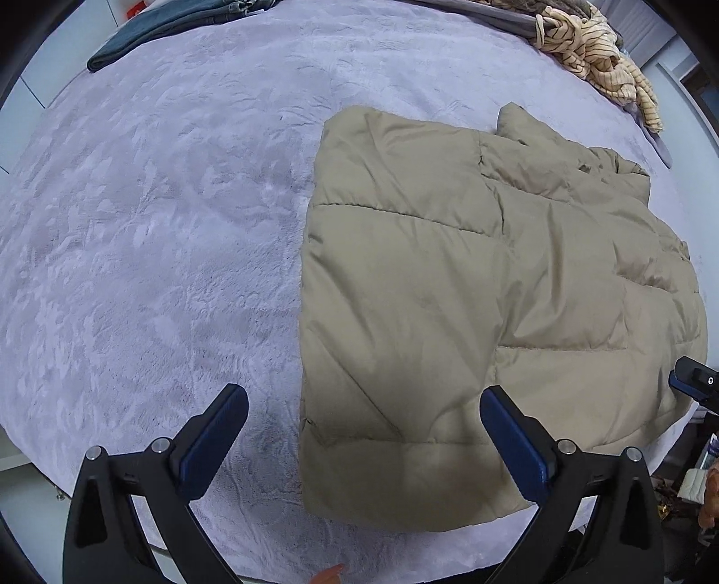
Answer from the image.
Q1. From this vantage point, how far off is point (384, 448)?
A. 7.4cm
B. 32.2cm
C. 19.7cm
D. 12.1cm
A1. D

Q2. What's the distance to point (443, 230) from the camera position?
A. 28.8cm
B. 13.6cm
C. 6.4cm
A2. B

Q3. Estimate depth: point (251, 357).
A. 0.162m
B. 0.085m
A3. A

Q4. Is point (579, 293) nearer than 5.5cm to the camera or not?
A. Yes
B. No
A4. B

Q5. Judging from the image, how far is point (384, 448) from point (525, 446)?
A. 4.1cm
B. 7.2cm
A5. B

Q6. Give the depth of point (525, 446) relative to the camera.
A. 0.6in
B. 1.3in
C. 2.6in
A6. C

